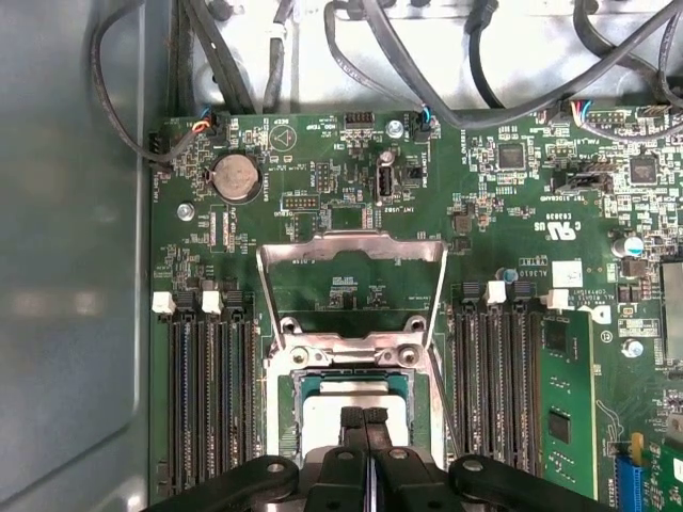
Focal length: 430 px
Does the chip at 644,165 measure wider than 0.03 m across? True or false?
False
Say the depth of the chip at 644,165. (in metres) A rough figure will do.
Approximately 0.19 m
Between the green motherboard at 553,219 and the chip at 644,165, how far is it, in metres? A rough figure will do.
Approximately 0.05 m
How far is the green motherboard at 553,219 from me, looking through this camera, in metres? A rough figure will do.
Approximately 0.19 m
